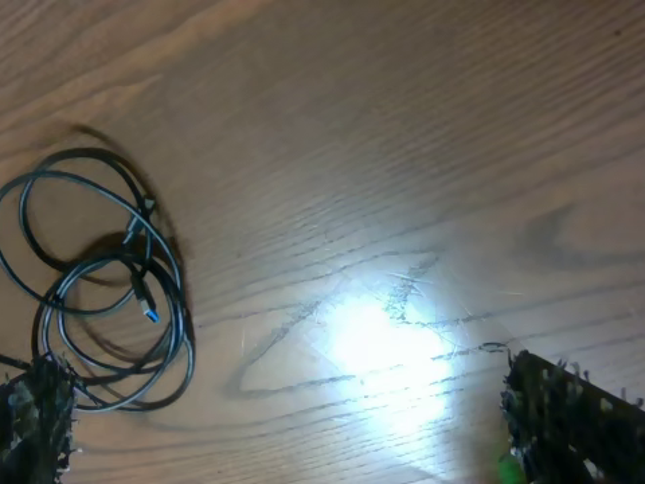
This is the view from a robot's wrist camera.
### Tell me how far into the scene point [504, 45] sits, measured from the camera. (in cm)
around 24.5 centimetres

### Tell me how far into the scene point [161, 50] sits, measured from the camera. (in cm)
around 27.1 centimetres

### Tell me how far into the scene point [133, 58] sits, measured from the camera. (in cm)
around 27.5 centimetres

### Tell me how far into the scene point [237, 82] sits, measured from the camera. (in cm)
around 27.1 centimetres

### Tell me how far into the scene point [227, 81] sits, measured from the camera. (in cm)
around 27.1 centimetres

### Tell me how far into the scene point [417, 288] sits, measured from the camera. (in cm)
around 29.1 centimetres

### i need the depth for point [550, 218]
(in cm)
around 26.7 centimetres

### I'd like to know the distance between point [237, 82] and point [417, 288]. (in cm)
around 17.5 centimetres

